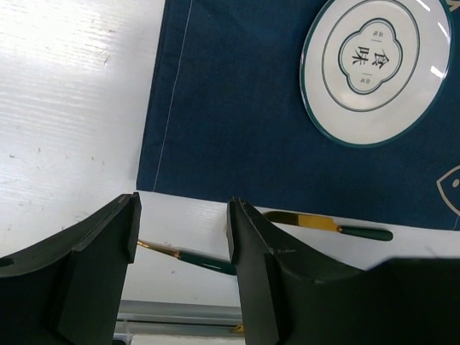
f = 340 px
(1) Where does the plate seen at [375, 58] sit laterally compared with the fingertips?
Solution: Right 7.9in.
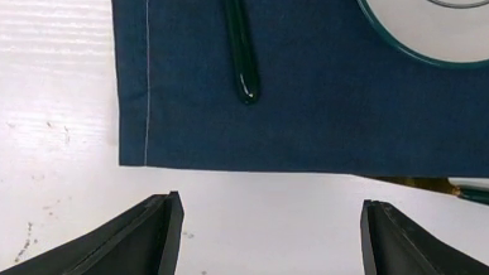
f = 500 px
(2) Where does the placemat seen at [351, 105] sit laterally compared with the fingertips?
Solution: Right 2.0in.
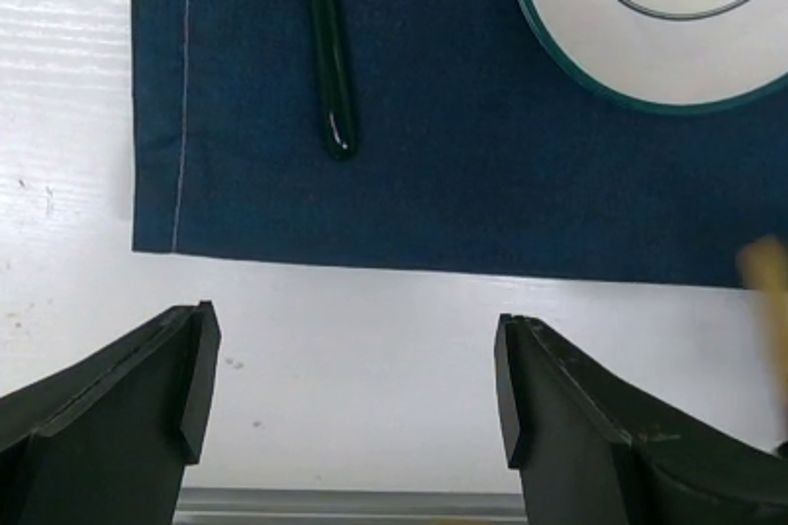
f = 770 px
(3) Where does the placemat seen at [492, 167] sit laterally compared with the fingertips?
Solution: Right 2.2in.
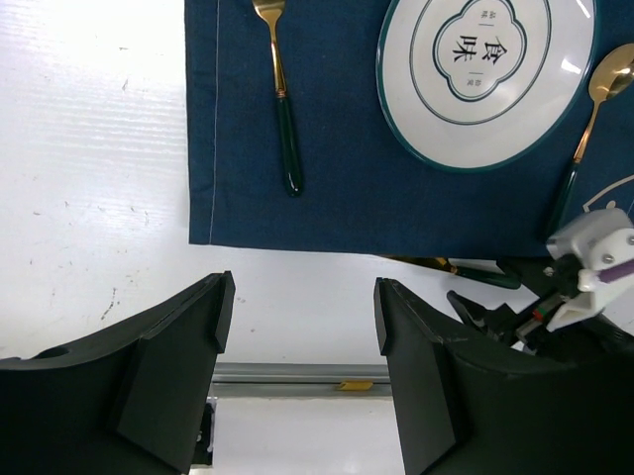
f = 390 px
(4) Where does the plate seen at [478, 76] sit laterally compared with the fingertips?
Solution: Right 5.4in.
